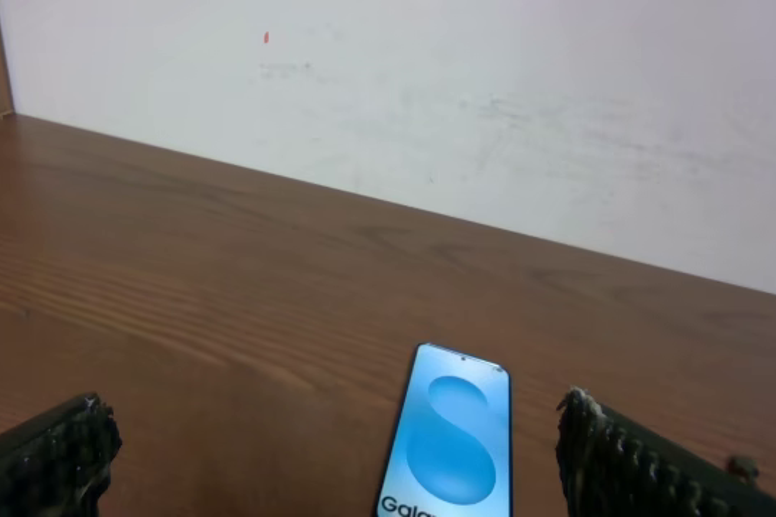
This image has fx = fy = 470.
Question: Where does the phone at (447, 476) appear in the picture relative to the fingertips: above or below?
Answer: below

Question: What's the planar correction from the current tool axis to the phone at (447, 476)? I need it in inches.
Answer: right: 2.5 inches and down: 6.4 inches

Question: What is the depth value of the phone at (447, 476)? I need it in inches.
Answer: about 10.7 inches

